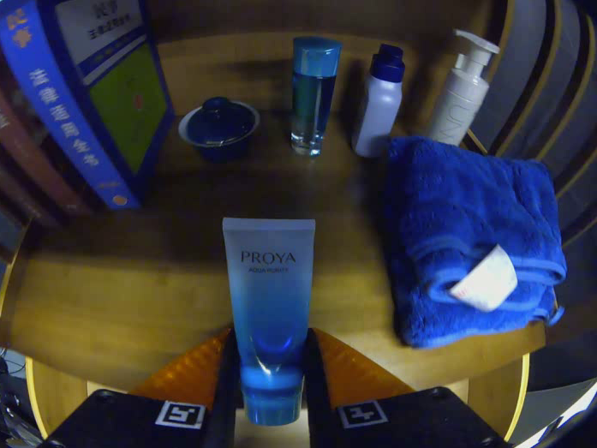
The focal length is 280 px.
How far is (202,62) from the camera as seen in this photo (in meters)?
0.245

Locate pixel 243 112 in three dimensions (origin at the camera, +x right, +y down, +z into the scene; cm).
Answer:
(-5.0, -12.0, 24.1)

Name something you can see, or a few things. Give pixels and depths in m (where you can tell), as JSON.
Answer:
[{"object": "clear blue bottle", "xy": [314, 96]}, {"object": "folded blue towel", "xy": [469, 237], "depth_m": 0.151}, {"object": "white pump bottle", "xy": [462, 92], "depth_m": 0.200}, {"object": "small dark lidded bowl", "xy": [220, 128], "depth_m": 0.222}, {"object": "wooden countertop", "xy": [122, 297], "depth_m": 0.183}, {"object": "blue tube", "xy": [268, 307]}]

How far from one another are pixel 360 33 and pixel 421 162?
0.611ft

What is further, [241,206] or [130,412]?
[241,206]

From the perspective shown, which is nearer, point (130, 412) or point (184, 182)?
point (130, 412)

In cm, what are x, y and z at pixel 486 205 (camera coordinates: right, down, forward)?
(13.4, -1.5, 16.6)

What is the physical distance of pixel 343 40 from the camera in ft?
0.762

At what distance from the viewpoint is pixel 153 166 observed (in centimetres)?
25.7

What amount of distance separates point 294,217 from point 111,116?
0.589ft

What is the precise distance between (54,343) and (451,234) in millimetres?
314

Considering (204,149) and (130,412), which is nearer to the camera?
(130,412)

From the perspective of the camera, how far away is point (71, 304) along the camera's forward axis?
6.71 inches

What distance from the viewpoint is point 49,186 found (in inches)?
6.78

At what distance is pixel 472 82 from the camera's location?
187 millimetres

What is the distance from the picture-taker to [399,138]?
0.671 ft

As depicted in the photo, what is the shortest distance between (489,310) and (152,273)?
24.1cm

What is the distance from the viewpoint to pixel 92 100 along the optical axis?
0.137m
